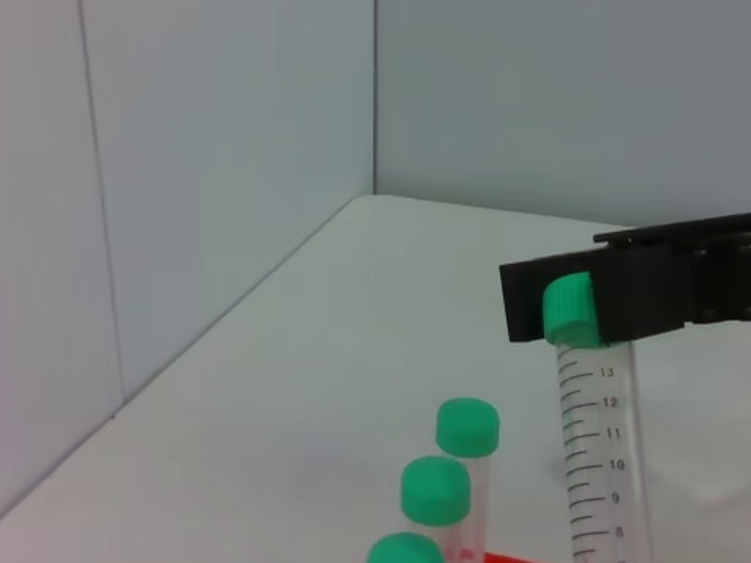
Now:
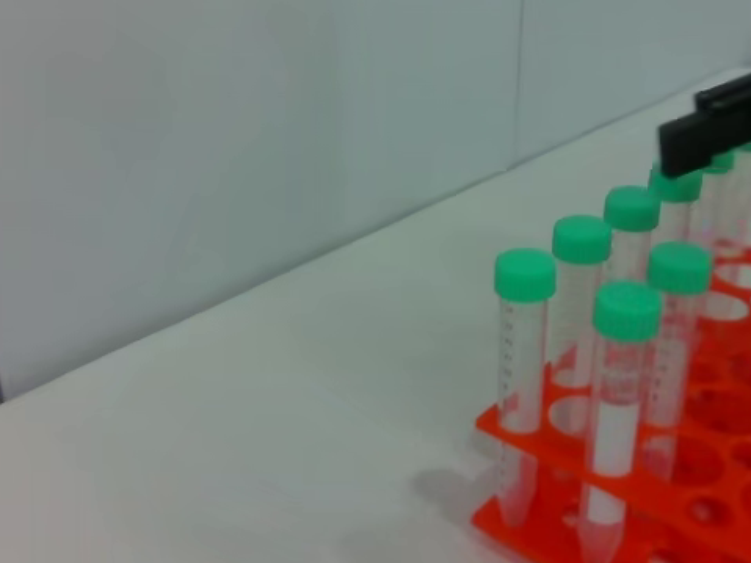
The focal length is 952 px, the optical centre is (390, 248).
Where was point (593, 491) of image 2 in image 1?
out of view
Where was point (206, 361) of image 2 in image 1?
out of view
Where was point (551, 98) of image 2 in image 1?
[156, 299]
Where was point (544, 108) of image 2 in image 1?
[150, 315]
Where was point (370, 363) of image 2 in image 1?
out of view
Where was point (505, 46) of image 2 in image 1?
[81, 256]
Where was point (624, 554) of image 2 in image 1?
out of view
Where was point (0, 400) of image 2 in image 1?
out of view
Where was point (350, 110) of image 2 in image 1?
out of view
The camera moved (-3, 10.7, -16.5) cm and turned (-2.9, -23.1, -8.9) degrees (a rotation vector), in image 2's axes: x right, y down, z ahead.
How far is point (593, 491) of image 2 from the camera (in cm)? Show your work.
Match in image 1: out of view, so can't triangulate
Estimated depth ≈ 32.7 cm
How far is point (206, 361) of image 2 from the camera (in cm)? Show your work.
Match in image 1: out of view, so can't triangulate
Estimated depth ≈ 47.5 cm
